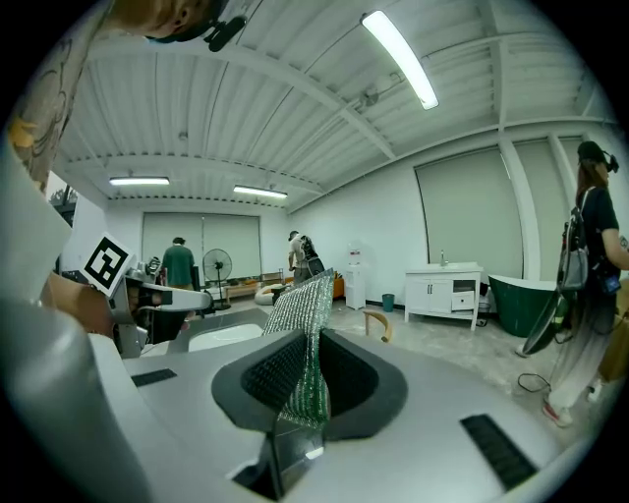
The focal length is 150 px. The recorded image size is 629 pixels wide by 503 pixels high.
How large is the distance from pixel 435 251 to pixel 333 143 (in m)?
2.502

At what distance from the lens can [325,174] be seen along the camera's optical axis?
309.6 centimetres

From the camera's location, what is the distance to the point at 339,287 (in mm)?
3366

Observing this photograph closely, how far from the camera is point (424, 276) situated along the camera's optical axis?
1.745m

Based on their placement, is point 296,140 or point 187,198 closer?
point 296,140

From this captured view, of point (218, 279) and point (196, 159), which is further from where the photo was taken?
point (218, 279)

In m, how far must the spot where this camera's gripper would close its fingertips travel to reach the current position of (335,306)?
3.073

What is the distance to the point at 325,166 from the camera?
2786mm

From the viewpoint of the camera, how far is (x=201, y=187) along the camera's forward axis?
2.828 meters

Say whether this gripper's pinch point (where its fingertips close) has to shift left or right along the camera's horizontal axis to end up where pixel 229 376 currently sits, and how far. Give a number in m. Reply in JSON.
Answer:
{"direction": "left", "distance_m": 0.029}

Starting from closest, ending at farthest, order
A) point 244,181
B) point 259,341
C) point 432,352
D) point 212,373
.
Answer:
point 212,373 < point 259,341 < point 432,352 < point 244,181

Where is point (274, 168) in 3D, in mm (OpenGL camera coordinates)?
(-813, 1783, -2674)

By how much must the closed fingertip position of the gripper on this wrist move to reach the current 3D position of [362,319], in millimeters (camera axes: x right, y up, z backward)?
(771, -970, -2126)

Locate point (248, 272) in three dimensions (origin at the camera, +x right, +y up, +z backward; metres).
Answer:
(-2.064, -0.494, -4.332)

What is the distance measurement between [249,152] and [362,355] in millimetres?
2919

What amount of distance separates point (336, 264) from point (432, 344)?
260.6cm

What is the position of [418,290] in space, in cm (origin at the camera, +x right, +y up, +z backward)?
(144.5, -47.1, -180.3)

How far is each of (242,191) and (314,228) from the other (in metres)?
2.145

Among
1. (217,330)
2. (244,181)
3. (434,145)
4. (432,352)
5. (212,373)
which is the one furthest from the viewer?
(244,181)

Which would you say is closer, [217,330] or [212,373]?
[212,373]

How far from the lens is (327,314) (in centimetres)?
12.0

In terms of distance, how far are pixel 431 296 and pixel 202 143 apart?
400.0cm

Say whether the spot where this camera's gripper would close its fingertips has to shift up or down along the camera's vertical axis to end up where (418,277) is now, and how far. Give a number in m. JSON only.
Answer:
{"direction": "down", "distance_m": 0.237}

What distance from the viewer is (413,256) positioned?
2.318 m

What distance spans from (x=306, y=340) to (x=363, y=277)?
2912 mm

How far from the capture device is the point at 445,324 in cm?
153.2

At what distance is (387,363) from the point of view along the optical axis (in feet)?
0.187
